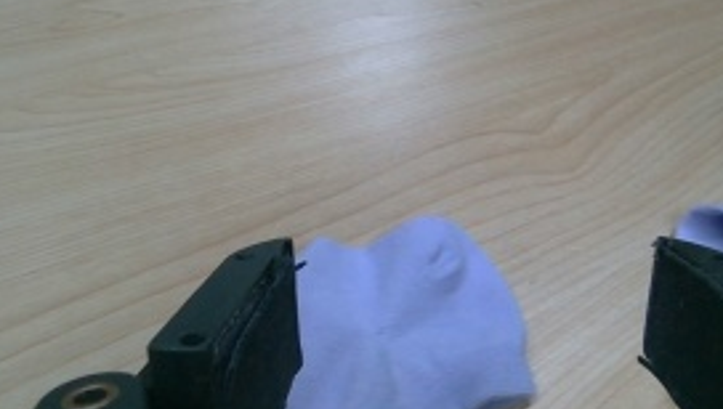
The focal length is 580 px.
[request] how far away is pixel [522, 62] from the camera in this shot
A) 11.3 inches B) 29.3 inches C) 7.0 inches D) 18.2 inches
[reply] A)
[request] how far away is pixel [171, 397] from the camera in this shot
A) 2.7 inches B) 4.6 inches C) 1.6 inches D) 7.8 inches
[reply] A)
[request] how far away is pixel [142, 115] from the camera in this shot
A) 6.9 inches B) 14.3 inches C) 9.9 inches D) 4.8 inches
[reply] C)
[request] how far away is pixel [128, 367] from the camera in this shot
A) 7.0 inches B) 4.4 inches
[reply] A)
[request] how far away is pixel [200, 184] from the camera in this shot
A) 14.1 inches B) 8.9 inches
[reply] B)
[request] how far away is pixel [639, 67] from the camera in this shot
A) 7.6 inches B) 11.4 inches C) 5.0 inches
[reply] B)
